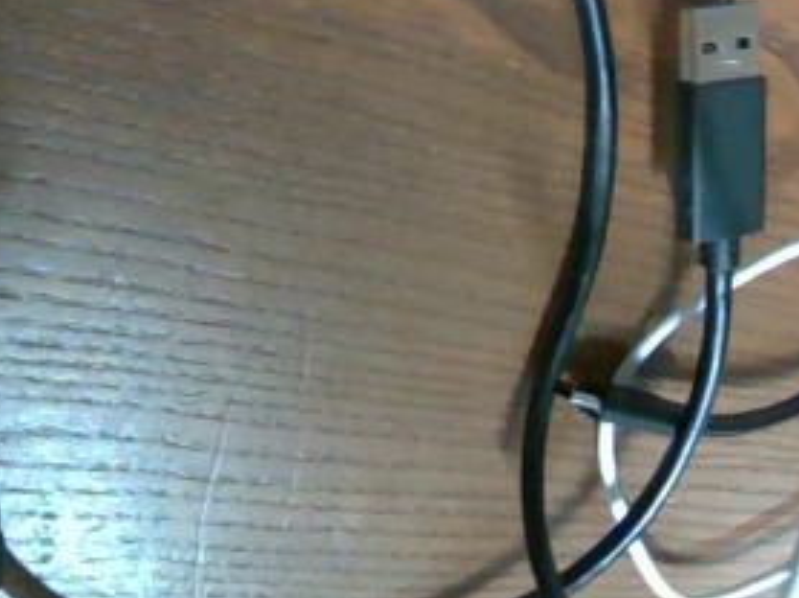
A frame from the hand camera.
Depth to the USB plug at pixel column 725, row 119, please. around 16.3 cm
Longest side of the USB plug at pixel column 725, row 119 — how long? around 4.2 cm
